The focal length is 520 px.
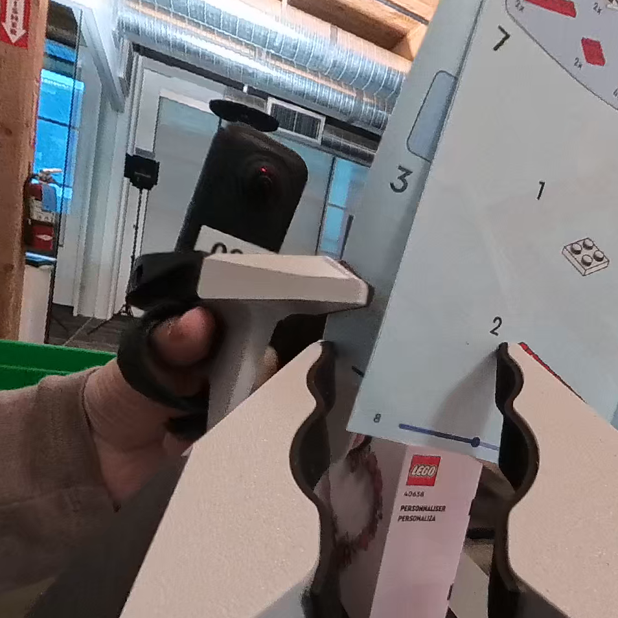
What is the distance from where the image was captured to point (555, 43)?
0.473 feet

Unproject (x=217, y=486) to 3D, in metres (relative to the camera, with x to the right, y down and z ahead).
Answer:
(-0.014, 0.030, 0.089)

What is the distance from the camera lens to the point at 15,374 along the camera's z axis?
0.573 meters

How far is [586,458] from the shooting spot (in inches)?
3.19

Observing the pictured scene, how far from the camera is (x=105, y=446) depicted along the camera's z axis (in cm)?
27.3

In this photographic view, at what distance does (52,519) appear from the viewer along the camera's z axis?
0.269m

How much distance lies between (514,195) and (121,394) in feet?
0.643

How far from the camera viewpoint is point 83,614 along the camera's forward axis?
69 mm

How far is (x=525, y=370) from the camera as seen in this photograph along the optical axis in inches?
4.31

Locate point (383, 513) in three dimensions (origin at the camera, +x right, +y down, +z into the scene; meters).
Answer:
(0.048, 0.132, 0.315)

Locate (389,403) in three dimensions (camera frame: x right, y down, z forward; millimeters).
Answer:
(22, 26, 134)

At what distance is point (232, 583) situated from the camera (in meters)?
0.070

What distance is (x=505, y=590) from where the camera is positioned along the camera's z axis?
6.2cm
